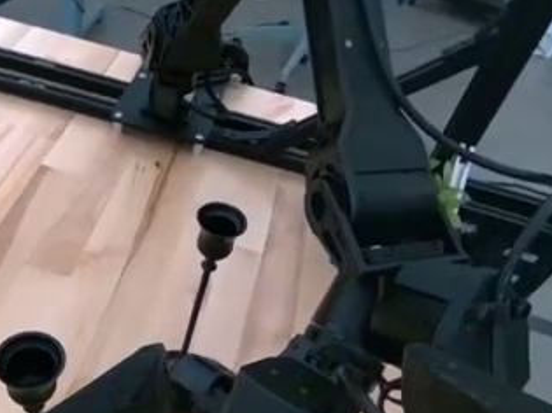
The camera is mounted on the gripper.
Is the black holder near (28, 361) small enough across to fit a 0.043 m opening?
Yes.
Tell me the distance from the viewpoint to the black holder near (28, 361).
Approx. 0.277 m.
